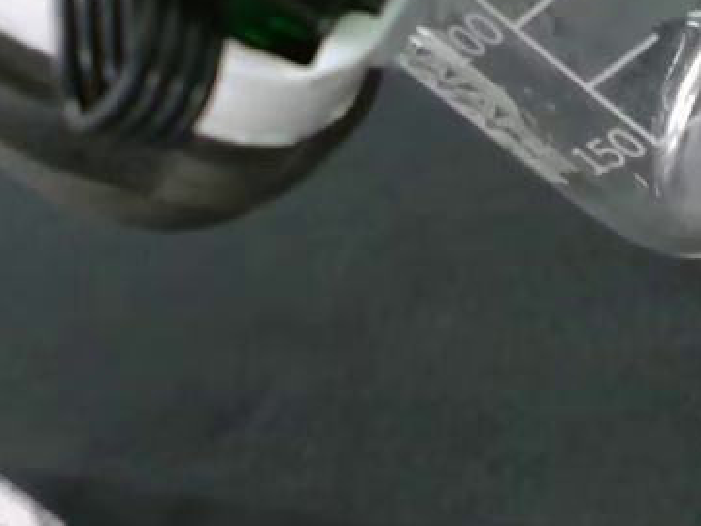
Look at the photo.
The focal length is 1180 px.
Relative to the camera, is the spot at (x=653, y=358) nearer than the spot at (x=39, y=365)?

yes

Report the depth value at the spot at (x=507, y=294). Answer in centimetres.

~24 cm

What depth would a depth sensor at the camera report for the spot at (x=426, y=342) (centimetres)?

~24 cm

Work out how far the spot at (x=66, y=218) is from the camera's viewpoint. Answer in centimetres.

~33 cm

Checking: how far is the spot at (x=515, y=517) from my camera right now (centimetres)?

~21 cm

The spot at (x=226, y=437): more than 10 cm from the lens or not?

yes

